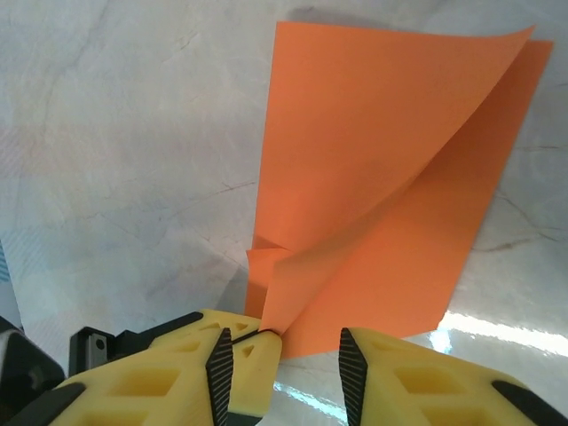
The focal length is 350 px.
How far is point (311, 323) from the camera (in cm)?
16.6
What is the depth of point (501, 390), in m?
0.060
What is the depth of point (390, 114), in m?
0.125
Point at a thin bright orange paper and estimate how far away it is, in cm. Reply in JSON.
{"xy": [393, 126], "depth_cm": 12.5}
